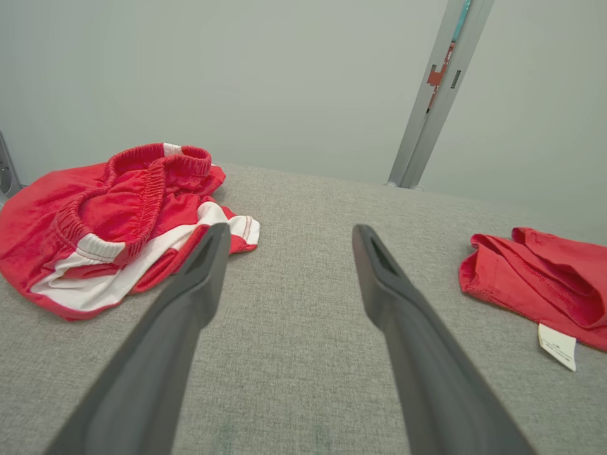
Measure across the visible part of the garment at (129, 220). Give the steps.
Actual span ≈ 18.4 cm
Opposite edges: (2, 274), (223, 181)
Span in pixels = sqrt((223 - 2)^2 + (274 - 181)^2) = 240 px
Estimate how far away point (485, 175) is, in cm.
70.0
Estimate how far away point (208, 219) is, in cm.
23.8
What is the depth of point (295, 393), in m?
0.174
